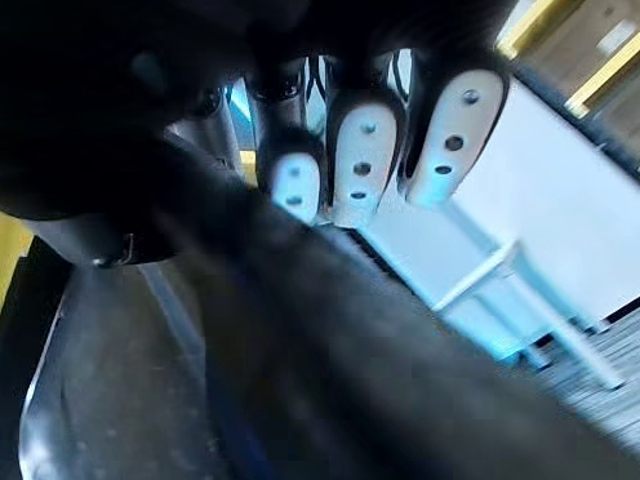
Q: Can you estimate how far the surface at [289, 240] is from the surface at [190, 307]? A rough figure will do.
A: 2 cm.
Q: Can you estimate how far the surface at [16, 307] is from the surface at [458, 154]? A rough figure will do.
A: 11 cm.
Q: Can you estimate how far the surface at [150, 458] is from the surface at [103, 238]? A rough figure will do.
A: 4 cm.
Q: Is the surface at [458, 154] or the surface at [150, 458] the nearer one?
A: The surface at [150, 458].
